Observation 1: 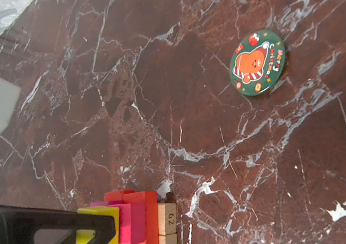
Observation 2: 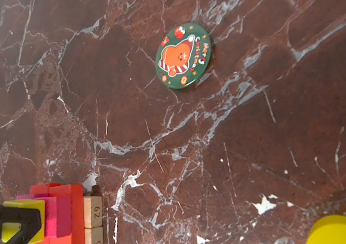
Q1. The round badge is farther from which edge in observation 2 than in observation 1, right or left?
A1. Right

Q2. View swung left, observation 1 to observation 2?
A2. No

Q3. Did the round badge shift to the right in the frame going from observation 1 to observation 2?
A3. No

